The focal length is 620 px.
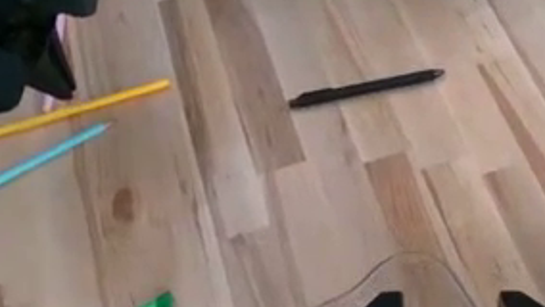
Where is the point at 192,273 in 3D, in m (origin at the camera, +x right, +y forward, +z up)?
(-0.060, 0.497, -0.094)

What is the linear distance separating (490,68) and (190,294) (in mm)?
334

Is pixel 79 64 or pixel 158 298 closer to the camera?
pixel 158 298

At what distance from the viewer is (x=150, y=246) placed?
0.515 meters

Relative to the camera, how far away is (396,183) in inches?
20.25

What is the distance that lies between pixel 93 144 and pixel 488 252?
1.142 ft

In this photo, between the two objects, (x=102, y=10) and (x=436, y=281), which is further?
(x=102, y=10)

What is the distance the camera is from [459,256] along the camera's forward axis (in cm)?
47.0

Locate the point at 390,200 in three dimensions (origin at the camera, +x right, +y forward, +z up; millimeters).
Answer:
(98, 506, -39)

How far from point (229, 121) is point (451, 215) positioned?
21.3cm

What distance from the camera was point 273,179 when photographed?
533 millimetres

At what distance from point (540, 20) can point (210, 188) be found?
1.169 feet

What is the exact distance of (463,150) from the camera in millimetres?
521

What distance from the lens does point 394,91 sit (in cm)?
56.6

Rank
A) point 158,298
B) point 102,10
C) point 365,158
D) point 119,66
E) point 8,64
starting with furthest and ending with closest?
point 102,10 > point 119,66 > point 365,158 > point 158,298 > point 8,64

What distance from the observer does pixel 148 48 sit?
632mm

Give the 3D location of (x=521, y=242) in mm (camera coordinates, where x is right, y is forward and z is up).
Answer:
(198, 468, -71)

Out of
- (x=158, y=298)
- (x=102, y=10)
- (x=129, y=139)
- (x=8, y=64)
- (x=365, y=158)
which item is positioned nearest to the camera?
(x=8, y=64)

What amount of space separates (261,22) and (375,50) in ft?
0.381

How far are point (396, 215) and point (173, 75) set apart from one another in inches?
9.80

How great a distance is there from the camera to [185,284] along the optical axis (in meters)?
0.493

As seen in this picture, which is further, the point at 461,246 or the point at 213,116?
the point at 213,116

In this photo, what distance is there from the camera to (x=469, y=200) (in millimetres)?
495
